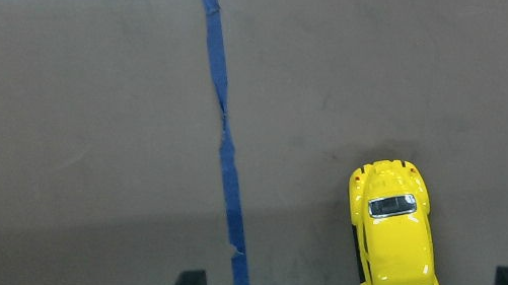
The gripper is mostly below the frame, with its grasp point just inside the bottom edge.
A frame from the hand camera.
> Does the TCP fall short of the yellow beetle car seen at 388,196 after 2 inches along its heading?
Yes.
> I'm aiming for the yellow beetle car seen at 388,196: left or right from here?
Right.
